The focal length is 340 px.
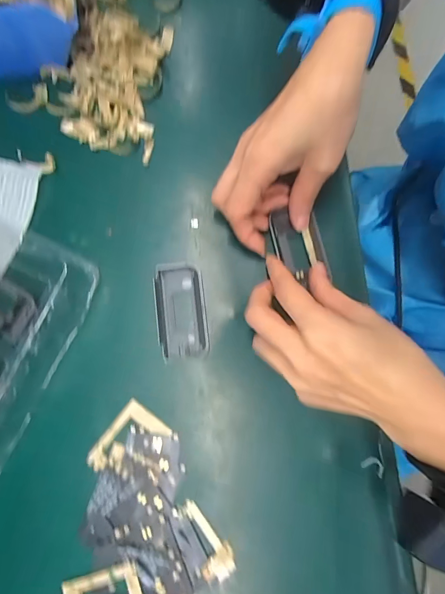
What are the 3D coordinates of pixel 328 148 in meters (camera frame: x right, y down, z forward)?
(0.070, -0.097, 0.223)

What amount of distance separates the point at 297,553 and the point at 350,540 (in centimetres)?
3.9

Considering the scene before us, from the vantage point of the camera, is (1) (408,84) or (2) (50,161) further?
(1) (408,84)

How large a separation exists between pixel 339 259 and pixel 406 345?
0.105 metres

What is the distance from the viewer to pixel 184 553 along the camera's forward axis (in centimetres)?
23.5

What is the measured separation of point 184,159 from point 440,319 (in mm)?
299

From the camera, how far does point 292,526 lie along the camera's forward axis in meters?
0.245

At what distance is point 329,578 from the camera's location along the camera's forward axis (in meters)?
0.236

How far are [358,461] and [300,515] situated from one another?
0.059 meters

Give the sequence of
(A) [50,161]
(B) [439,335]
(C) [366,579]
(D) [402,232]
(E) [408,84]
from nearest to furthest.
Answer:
1. (C) [366,579]
2. (A) [50,161]
3. (B) [439,335]
4. (D) [402,232]
5. (E) [408,84]

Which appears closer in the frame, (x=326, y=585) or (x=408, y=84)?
(x=326, y=585)

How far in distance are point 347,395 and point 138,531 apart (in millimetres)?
176

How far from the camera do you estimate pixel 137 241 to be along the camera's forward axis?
28.2 centimetres

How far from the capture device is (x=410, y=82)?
45.23 inches

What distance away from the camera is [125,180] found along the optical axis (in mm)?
296

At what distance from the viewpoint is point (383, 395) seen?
0.196 metres

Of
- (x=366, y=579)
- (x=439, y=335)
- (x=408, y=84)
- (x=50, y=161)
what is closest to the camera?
(x=366, y=579)

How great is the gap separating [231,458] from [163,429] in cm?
5.6

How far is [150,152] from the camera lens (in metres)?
0.299

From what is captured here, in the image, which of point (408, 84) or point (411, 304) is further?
point (408, 84)

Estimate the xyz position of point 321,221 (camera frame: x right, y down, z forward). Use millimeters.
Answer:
(84, -64, 288)

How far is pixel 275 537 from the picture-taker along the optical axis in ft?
0.800

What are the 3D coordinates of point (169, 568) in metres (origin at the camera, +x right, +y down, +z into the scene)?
(-0.037, 0.190, 0.231)
